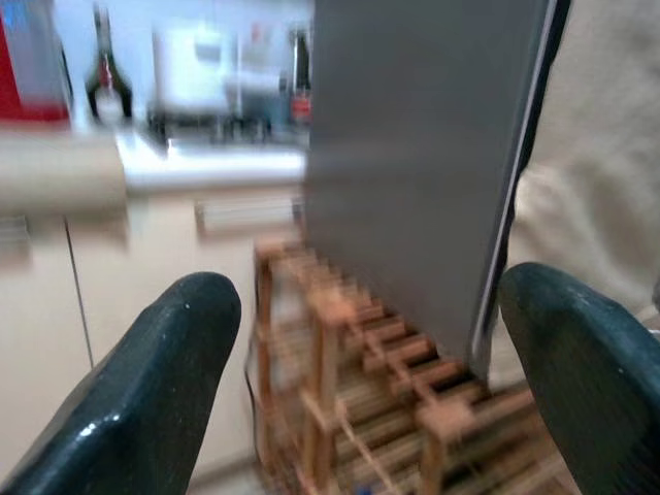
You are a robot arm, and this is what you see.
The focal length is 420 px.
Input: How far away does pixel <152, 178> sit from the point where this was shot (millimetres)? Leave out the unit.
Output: 632
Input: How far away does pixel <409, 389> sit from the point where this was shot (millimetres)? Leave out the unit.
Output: 462
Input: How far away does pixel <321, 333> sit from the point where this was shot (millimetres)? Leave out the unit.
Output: 589
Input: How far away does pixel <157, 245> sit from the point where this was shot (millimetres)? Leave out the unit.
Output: 682
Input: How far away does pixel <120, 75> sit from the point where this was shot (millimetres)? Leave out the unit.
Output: 939
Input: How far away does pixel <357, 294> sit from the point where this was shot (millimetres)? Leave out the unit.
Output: 629
